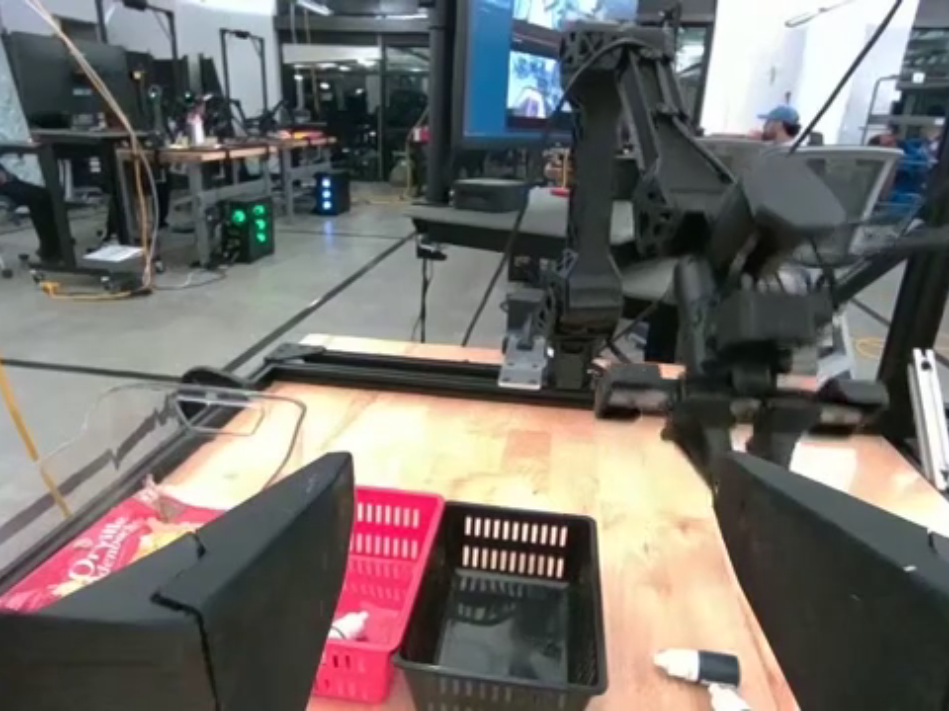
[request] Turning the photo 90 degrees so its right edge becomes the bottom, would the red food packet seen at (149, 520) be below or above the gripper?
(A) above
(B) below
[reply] (A)
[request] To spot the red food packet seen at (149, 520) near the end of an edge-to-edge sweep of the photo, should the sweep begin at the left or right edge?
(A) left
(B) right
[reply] (B)
